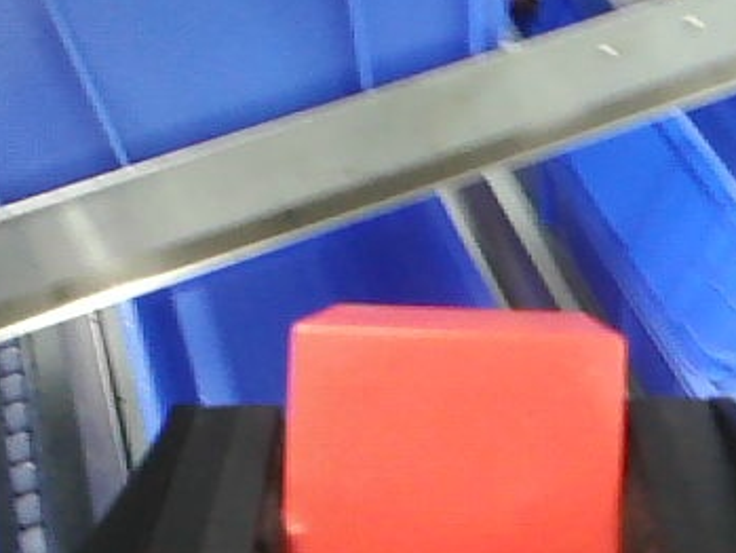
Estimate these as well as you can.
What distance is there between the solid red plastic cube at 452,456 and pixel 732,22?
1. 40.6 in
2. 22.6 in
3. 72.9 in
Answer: 2
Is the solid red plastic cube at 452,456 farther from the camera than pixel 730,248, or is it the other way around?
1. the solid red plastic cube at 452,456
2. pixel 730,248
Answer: 2
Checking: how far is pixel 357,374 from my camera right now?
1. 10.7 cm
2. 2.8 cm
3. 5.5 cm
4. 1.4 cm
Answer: 1
